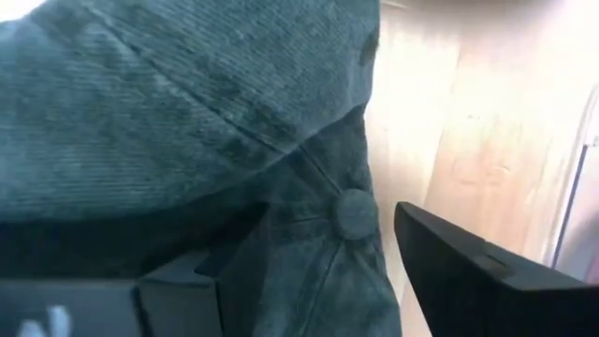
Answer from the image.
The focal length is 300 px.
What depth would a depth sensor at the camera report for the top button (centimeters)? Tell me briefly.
Estimated at 11.1 cm.
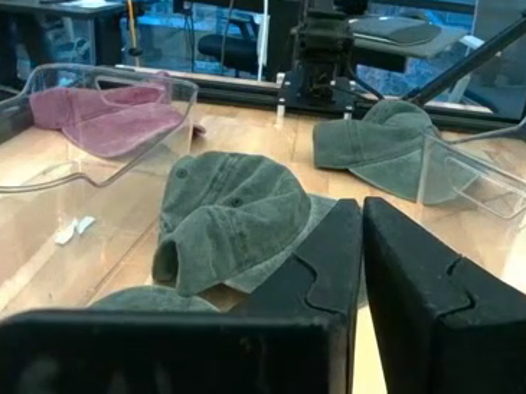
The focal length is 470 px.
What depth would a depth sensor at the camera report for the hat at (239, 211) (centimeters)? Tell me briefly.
Estimated at 33.1 cm.
